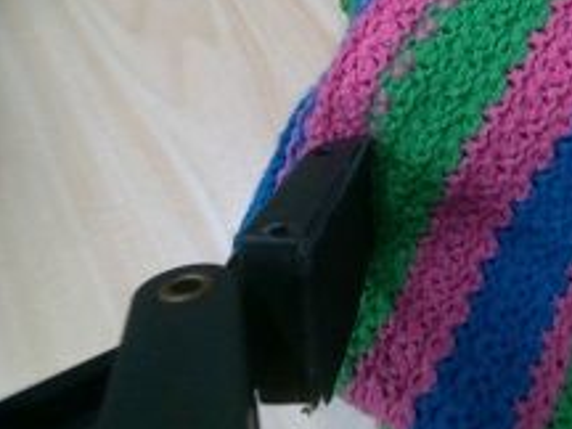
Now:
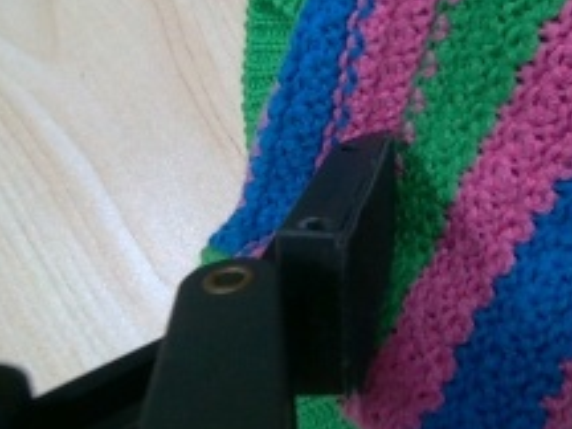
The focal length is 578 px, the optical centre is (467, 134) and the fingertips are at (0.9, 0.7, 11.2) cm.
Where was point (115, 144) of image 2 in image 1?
[223, 175]
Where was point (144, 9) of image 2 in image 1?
[244, 67]
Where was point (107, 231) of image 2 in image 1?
[217, 243]
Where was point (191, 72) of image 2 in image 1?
[277, 119]
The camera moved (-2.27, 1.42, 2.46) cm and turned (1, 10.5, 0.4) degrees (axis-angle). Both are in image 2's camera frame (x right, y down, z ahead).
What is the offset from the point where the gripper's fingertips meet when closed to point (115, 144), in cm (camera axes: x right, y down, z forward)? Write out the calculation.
In image 1: (223, 175)
Lens distortion: small
Without the rotation = (223, 175) rotated by (-1, -10.5, -0.4) degrees = (86, 192)
Disparity in y = 192 − 144 = 48 px
Pixels from centre = 192 − 134 = 58 px
Depth = (focal length × move down − pixels from centre × move ahead) / disparity = (578 × 1.42 − 58 × 2.46) / 48 = (820.76 − 142.68) / 48 = 678.08 / 48 = 14.1 cm
Right of the camera = (x − centre x) × depth / focal length = (115 − 467) × 14.1 / 578 = -8.6 cm
Down from the camera = (y − centre y) × depth / focal length = (144 − 134) × 14.1 / 578 = 0.2 cm
From the fingertips = (right, down, depth) − fingertips = (-8.6, 0.2, 14.1) − (0.9, 0.7, 11.2) = (-9.5, -0.5, 2.9) cm
Would the fingertips close on that exact spot? no
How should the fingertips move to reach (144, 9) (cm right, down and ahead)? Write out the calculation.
In image 1: (244, 67)
Lens distortion: small
Without the rotation = (244, 67) rotated by (-1, -10.5, -0.4) degrees = (112, 73)
Disparity in y = 73 − 9 = 64 px
Pixels from centre = 73 − 134 = -61 px
Depth = (focal length × move down − pixels from centre × move ahead) / disparity = (578 × 1.42 − (-61) × 2.46) / 64 = (820.76 − (-150.06)) / 64 = 970.82 / 64 = 15.2 cm
Right of the camera = (x − centre x) × depth / focal length = (144 − 467) × 15.2 / 578 = -8.5 cm
Down from the camera = (y − centre y) × depth / focal length = (9 − 134) × 15.2 / 578 = -3.3 cm
From the fingertips = (right, down, depth) − fingertips = (-8.5, -3.3, 15.2) − (0.9, 0.7, 11.2) = (-9.4, -4.0, 4.0) cm
Would the fingertips close on that exact spot? no
